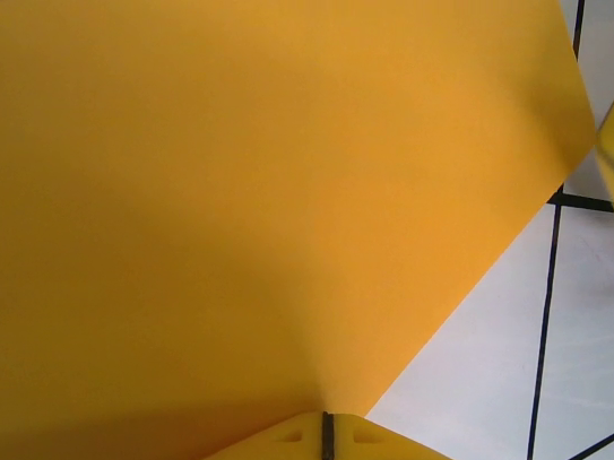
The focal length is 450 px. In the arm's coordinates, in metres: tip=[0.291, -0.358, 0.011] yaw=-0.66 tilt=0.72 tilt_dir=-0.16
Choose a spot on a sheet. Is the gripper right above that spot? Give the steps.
Sheet: pixel (245, 204)
Where the gripper would land: (323, 433)
Offset right in the picture ≈ -0.018 m
Offset up in the picture ≈ 0.048 m
Picture right, in the arm's axes = (cos(yaw), sin(yaw)) = (cos(-0.66), sin(-0.66)) = (0.790, -0.613)
Picture up, in the arm's axes = (-sin(yaw), cos(yaw)) = (0.613, 0.790)
Move = offset right × picture right + offset up × picture up = -0.018 × (0.790, -0.613) + 0.048 × (0.613, 0.790) = (0.015, 0.049) m
Goal = tip + move = (0.291, -0.358) + (0.015, 0.049) = (0.306, -0.309) m
Distance to move = √(0.015² + 0.049²) = 0.051 m
Lined up (within 0.02 m)? 0.051 ≥ 0.02, so no
